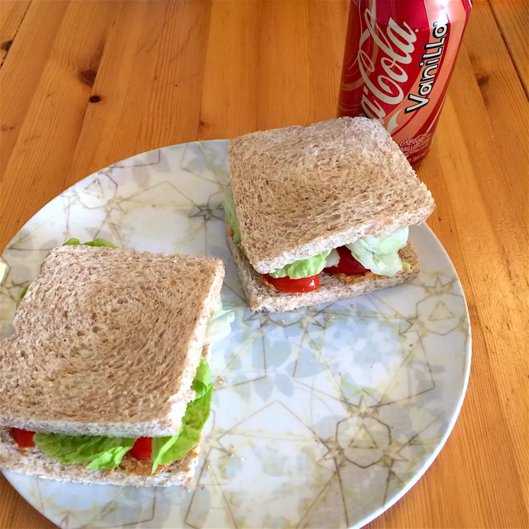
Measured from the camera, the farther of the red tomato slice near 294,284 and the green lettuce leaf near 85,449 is the red tomato slice.
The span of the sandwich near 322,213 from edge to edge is 10.7cm.
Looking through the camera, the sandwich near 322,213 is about 38.9cm away.
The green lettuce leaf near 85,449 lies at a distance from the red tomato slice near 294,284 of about 13.3cm.
